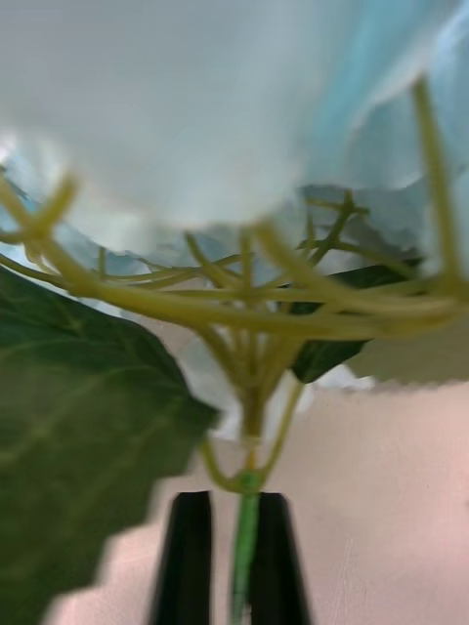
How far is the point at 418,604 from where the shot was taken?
0.125 m

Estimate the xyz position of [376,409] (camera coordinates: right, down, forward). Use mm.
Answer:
(46, 31, 122)

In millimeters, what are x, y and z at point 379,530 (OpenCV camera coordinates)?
(48, 71, 123)

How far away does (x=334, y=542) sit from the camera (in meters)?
0.122

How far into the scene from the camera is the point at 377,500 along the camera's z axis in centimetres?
12.3

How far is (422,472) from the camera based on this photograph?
124mm

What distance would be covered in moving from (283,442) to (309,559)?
0.129 feet

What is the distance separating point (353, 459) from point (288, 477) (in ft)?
0.070

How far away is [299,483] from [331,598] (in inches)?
1.57

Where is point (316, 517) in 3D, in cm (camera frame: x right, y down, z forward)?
(2.7, 6.5, 12.1)

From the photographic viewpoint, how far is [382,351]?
0.398ft

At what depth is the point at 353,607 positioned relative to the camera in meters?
0.123

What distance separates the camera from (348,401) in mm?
121

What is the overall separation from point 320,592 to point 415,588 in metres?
0.032

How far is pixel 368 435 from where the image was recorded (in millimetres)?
122

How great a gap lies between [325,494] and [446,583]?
0.171 ft

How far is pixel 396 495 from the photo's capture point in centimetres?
12.3

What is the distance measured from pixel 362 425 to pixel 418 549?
46 millimetres
